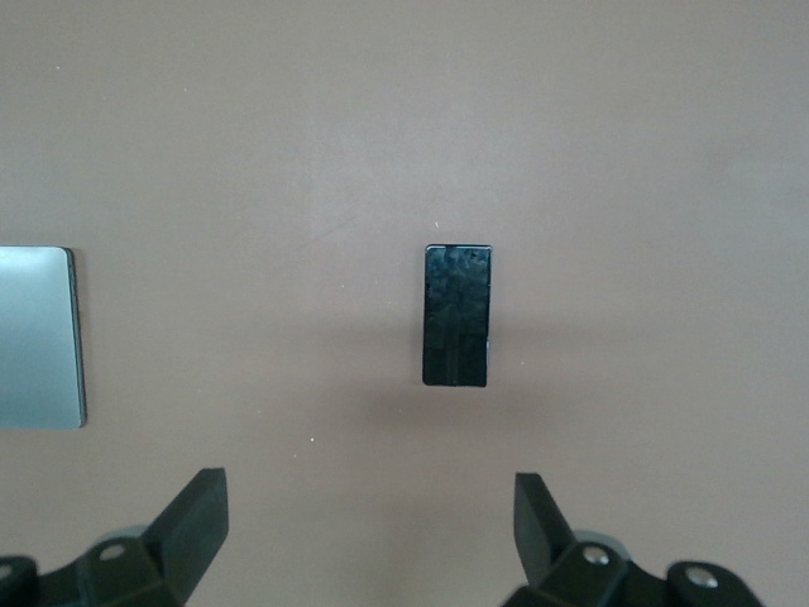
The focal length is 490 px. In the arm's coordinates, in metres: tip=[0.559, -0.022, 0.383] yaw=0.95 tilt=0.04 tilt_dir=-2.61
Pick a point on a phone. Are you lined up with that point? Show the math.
Phone: pixel (456, 268)
Where the gripper would land: (407, 324)
Gap right in the image ≈ 0.054 m
Gap up in the image ≈ 0.062 m
Image right, in the arm's axes = (cos(yaw), sin(yaw)) = (cos(0.95), sin(0.95)) = (0.582, 0.813)
Image up, in the arm's axes = (-sin(yaw), cos(yaw)) = (-0.813, 0.582)
Move = gap right × image right + gap up × image up = 0.054 × (0.582, 0.813) + 0.062 × (-0.813, 0.582) = (-0.019, 0.080) m
Goal = tip + move = (0.559, -0.022) + (-0.019, 0.080) = (0.540, 0.058) m
Length of the move = √((-0.019)² + 0.080²) = 0.082 m
Lined up (within 0.02 m)? 0.082 ≥ 0.02, so no
